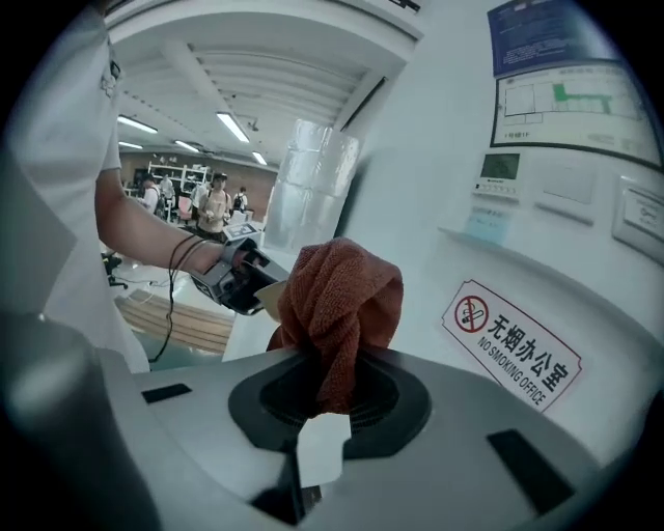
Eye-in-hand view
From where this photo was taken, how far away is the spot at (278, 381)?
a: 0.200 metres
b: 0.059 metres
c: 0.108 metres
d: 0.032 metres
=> b
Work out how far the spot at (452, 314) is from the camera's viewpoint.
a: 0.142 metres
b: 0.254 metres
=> b
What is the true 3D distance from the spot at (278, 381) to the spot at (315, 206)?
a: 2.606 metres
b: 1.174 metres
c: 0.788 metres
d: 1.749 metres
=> c
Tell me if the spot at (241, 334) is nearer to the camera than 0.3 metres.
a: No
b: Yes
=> a
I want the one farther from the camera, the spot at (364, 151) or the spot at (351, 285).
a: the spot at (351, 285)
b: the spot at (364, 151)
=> b
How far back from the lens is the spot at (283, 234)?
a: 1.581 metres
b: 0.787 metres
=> b
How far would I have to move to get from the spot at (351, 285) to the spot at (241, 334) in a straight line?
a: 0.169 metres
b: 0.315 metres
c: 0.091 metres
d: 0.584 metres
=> d
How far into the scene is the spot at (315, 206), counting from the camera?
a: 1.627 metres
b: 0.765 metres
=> b
